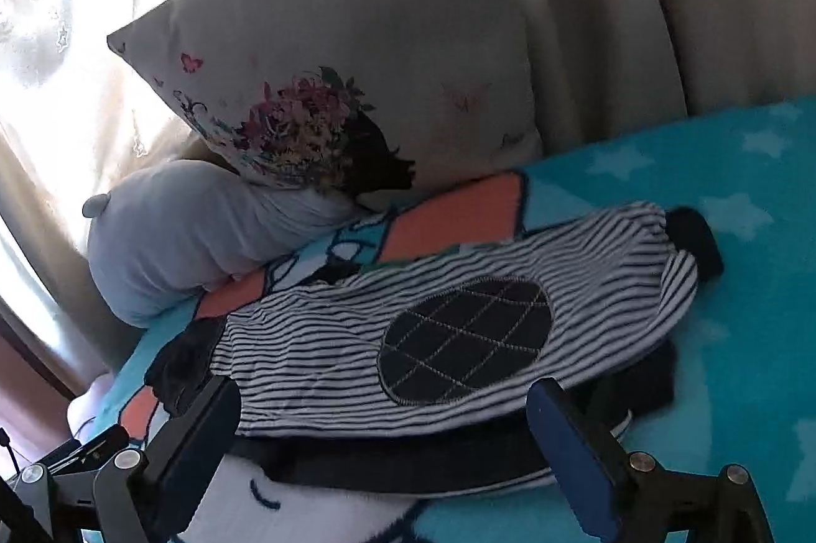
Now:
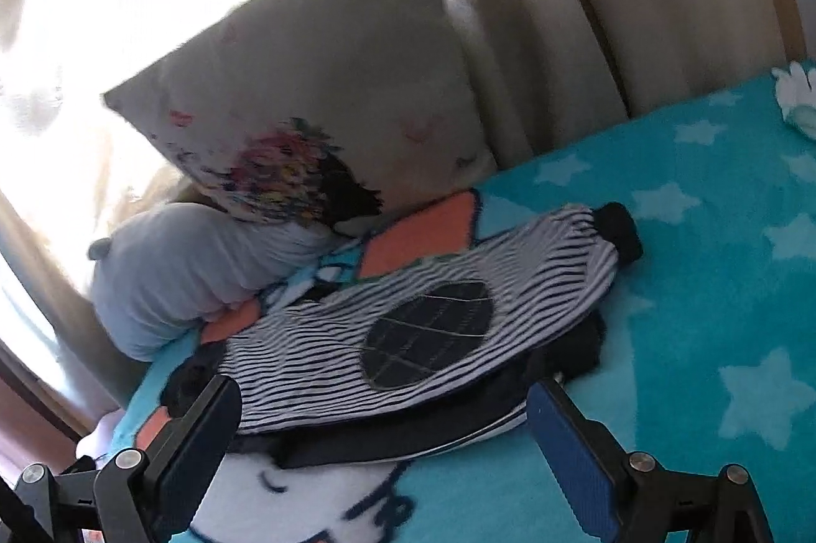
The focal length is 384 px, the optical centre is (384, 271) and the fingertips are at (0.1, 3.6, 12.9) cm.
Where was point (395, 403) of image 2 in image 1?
[421, 425]
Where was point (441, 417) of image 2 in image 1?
[477, 451]
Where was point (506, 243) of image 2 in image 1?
[562, 238]
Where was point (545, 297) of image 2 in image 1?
[616, 312]
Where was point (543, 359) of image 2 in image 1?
[611, 390]
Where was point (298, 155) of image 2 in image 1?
[323, 111]
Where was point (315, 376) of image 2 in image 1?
[322, 374]
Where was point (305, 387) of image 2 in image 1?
[311, 388]
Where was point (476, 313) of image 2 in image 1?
[526, 320]
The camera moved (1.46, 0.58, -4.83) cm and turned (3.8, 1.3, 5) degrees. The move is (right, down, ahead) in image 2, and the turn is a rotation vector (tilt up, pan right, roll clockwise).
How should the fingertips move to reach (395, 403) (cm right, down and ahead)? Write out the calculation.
Same point in image 1: (421, 425)
Lens distortion: small
With the camera's turn undone = (421, 425) rotated by (-3.8, -1.3, -5) degrees = (428, 451)
Disparity in y = 451 - 403 = 48 px
Pixels from centre = 451 - 271 = 180 px
Depth = (focal length × move down - pixels from centre × move ahead) / disparity = (384 × 0.58 - 180 × (-4.83)) / 48 = (222.72 - (-869.4)) / 48 = 1092.12 / 48 = 22.8 cm
Right of the camera ≈ 0.7 cm
Down from the camera ≈ 8.2 cm
From the fingertips = (right, down, depth) - fingertips = (0.7, 8.2, 22.8) - (0.1, 3.6, 12.9) = (0.6, 4.6, 9.9) cm
Would the fingertips close on that exact spot? no
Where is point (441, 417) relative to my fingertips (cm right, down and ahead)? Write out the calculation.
Same point in image 1: (477, 451)
Lens distortion: too large to triangulate
Estimated depth ≈ 19.9 cm
Right of the camera ≈ 3.1 cm
Down from the camera ≈ 8.1 cm
From the fingertips = (right, down, depth) - fingertips = (3.1, 8.1, 19.9) - (0.1, 3.6, 12.9) = (3.0, 4.5, 7.0) cm
Would the fingertips close on that exact spot? no
